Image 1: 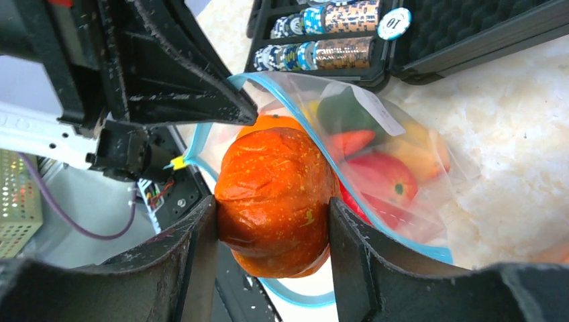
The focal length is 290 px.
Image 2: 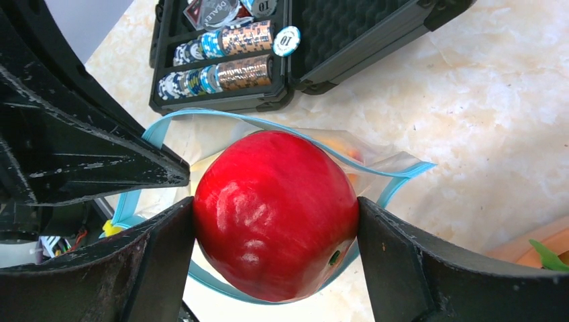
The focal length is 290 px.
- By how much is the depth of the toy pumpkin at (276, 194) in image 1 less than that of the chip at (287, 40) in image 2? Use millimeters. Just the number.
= 237
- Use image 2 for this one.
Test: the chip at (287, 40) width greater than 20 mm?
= yes
